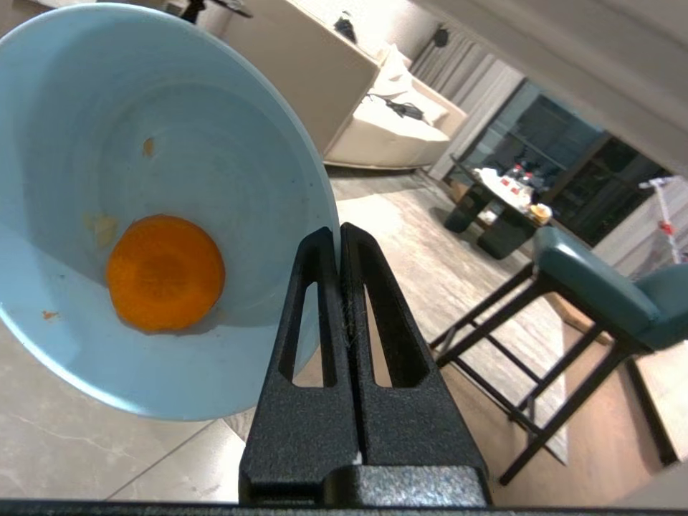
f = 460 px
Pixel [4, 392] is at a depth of 73.9 centimetres.
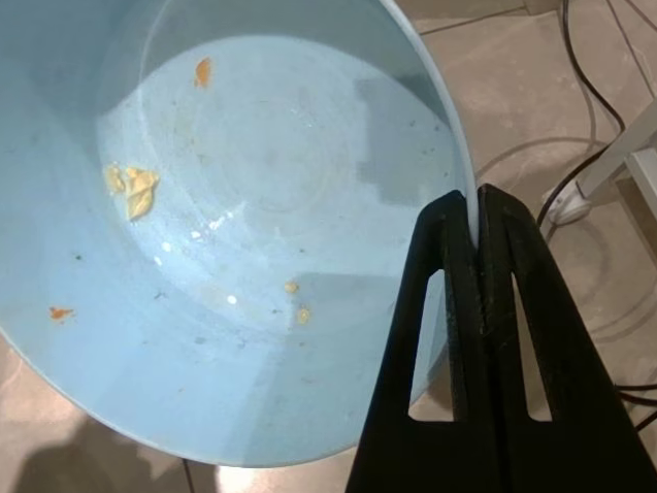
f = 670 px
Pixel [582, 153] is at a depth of 72.1 centimetres.
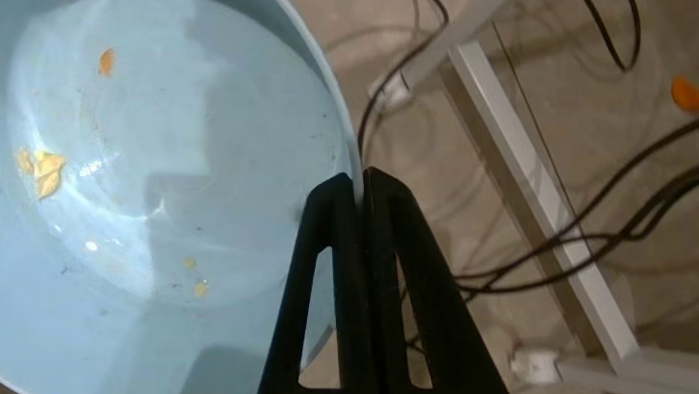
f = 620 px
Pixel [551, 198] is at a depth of 57.9 centimetres.
